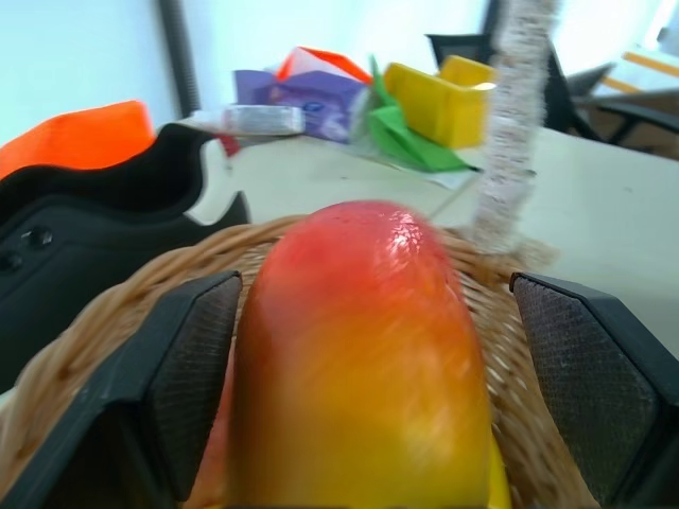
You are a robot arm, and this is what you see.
From the viewpoint of this photo, the mango located at (361,362) is 2.9 inches away.
From the viewpoint of this photo, pixel (282,406) is 2.9 inches away.
From the viewpoint of this photo, pixel (38,417) is 4.6 inches away.
From the viewpoint of this photo, pixel (363,448) is 2.7 inches away.
